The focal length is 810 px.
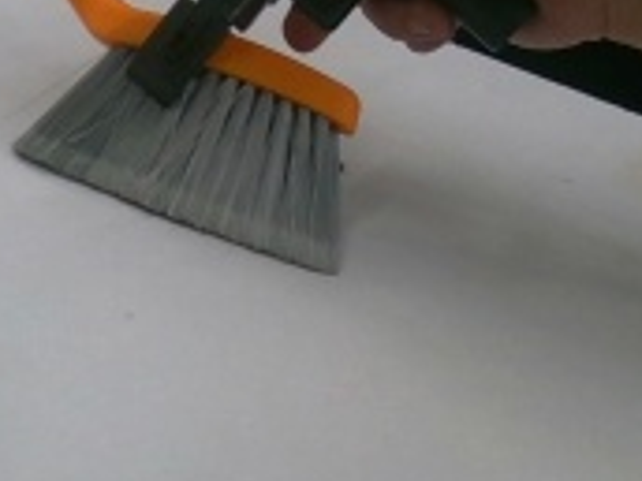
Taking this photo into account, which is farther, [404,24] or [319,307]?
[404,24]

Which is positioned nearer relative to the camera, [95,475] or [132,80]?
[95,475]

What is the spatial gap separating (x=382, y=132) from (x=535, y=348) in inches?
6.95

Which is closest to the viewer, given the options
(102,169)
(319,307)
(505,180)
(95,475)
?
(95,475)

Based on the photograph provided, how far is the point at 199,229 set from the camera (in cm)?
32.3

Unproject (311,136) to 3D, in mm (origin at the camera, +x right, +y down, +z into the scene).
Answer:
(-5, -42, 337)

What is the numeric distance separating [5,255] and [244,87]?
0.394ft

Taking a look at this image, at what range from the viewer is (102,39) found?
33.2 centimetres

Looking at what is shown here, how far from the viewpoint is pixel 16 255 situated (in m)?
0.28

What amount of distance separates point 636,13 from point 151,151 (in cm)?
18.8

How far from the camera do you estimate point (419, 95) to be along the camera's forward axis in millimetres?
521

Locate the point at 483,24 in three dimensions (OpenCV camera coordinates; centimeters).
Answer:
(6.0, -8.2, 32.5)

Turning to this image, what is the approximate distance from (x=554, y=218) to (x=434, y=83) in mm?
160

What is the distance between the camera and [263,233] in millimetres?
321

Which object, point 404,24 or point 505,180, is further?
point 505,180

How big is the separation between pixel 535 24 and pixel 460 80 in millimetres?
239

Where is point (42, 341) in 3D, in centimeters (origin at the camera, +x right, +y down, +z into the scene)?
(-8.7, 3.1, 24.4)

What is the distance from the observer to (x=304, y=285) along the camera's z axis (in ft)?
1.02

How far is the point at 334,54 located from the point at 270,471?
1.219 feet

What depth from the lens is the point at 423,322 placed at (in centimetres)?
31.2

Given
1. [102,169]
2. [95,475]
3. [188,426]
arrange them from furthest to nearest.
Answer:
[102,169], [188,426], [95,475]

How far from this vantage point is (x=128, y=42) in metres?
0.33

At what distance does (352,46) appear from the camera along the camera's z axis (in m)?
0.57
